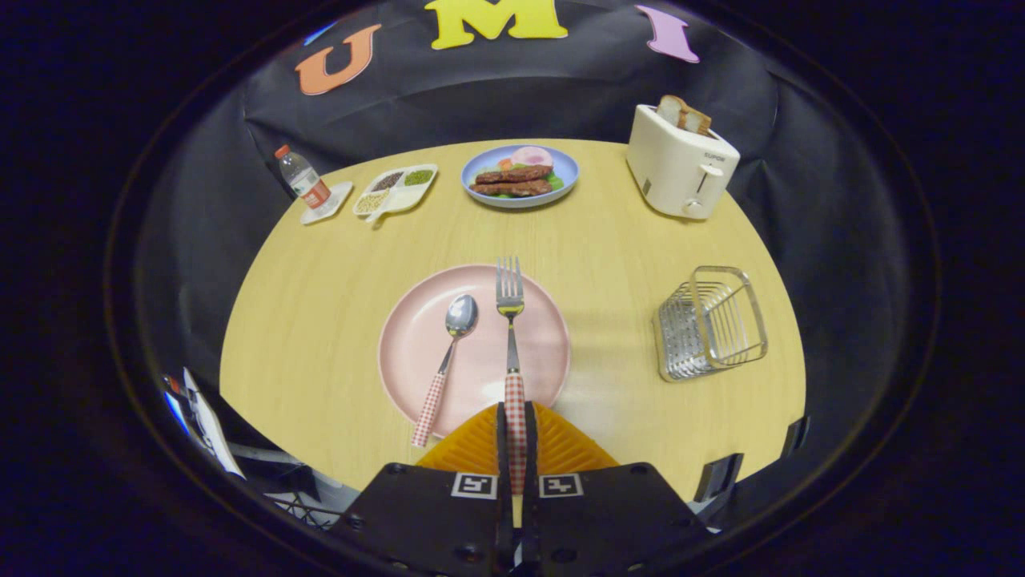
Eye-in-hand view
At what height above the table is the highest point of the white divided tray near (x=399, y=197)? 2 cm.
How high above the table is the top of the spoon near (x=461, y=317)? 4 cm.
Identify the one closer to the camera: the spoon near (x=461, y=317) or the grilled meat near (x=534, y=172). The spoon.
